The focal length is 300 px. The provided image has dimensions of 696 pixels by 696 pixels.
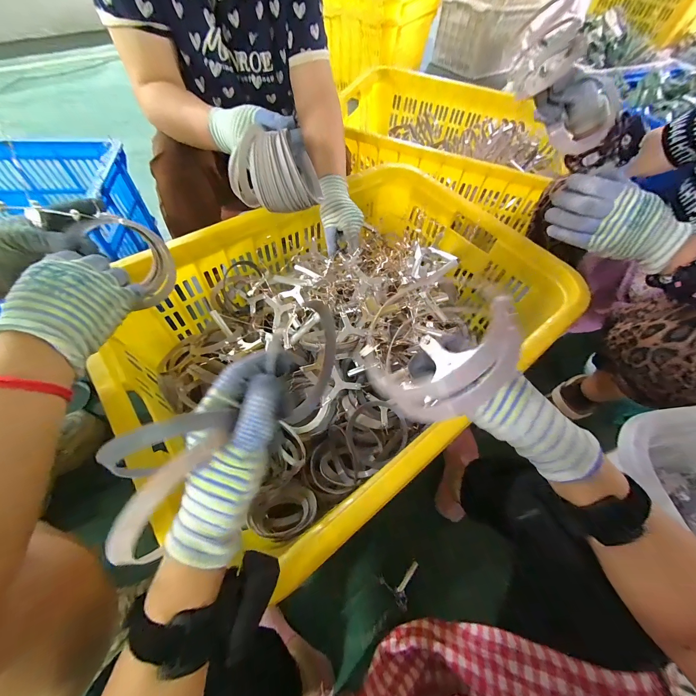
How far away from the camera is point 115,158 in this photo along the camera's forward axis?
0.75 metres

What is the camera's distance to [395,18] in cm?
176.5

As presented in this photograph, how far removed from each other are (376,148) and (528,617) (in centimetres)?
110.6

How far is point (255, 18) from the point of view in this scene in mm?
605

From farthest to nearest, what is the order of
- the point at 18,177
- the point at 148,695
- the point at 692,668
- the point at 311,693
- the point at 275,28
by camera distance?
the point at 18,177, the point at 275,28, the point at 311,693, the point at 692,668, the point at 148,695

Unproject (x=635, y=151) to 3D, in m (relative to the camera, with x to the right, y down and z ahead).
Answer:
(0.605, -0.415, 0.630)

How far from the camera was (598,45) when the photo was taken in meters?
1.44

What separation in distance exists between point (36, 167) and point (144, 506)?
1.12 metres

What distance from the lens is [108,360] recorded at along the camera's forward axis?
1.440 feet

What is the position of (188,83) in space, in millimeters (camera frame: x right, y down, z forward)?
(-333, -553, 625)

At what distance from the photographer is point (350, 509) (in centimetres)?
36.4

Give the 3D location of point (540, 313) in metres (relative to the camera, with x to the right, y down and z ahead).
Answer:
(0.435, -0.077, 0.677)

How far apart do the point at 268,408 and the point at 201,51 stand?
767mm

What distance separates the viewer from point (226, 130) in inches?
19.29

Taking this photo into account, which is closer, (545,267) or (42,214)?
(42,214)

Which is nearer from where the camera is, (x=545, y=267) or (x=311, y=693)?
(x=311, y=693)

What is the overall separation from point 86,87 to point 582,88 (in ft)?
7.47

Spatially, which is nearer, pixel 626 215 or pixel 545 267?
pixel 626 215

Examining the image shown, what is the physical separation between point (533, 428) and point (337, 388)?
15.07 inches

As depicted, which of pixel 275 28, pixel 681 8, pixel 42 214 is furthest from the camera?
pixel 681 8

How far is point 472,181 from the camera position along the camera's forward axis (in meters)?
0.90

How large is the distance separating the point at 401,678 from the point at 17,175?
1.36 meters

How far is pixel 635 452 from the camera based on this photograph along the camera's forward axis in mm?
424
